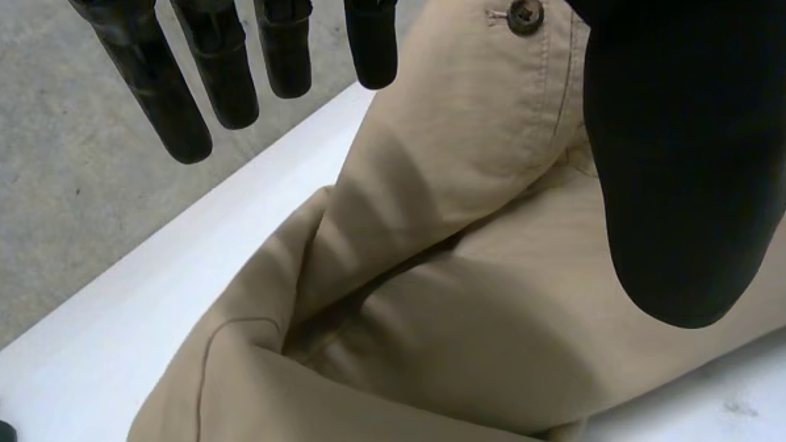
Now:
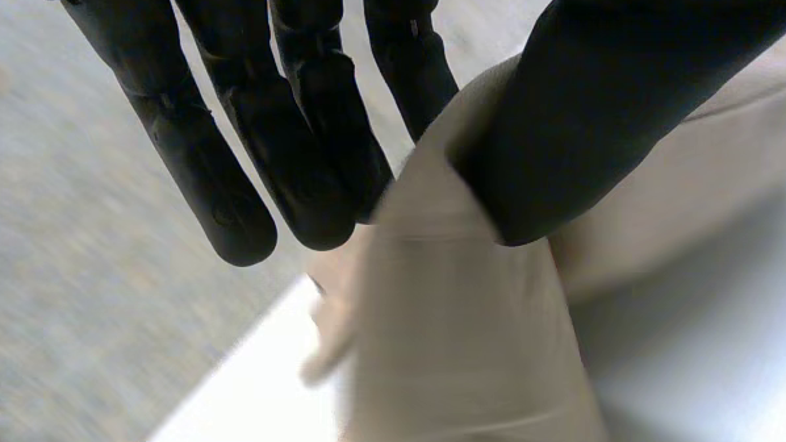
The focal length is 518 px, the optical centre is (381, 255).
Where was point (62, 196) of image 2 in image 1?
out of view
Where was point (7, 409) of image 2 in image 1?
out of view
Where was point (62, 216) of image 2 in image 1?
out of view
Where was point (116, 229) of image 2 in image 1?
out of view
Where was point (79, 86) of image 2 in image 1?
out of view
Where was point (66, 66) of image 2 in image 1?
out of view
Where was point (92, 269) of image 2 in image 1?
out of view
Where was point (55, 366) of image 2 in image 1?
out of view
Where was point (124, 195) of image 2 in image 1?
out of view
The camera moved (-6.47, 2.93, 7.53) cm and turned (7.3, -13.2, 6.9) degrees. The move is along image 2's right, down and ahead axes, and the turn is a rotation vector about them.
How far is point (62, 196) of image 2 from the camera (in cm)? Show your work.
Same point in image 1: out of view, so can't triangulate
Estimated depth ~ 57.6 cm
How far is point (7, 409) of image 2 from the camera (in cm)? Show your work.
Same point in image 1: out of view, so can't triangulate
Estimated depth ~ 58.1 cm
